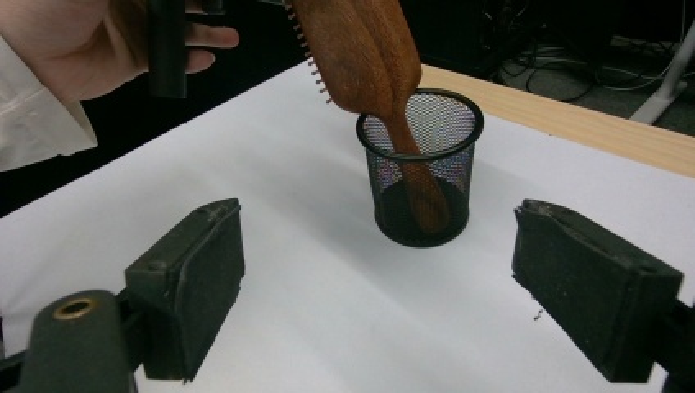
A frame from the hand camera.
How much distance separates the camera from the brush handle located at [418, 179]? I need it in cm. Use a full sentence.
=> In this image, the depth of the brush handle located at [418, 179] is roughly 24.4 cm.
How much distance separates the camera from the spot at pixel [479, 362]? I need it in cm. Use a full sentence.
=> In this image, the depth of the spot at pixel [479, 362] is roughly 22.6 cm.
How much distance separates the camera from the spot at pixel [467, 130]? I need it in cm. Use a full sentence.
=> In this image, the depth of the spot at pixel [467, 130] is roughly 26.2 cm.
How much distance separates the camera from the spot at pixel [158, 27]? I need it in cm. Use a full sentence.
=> In this image, the depth of the spot at pixel [158, 27] is roughly 23.1 cm.
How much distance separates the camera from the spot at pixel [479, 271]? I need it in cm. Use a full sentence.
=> In this image, the depth of the spot at pixel [479, 271] is roughly 27.2 cm.
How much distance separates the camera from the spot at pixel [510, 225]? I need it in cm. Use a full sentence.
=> In this image, the depth of the spot at pixel [510, 225] is roughly 29.7 cm.
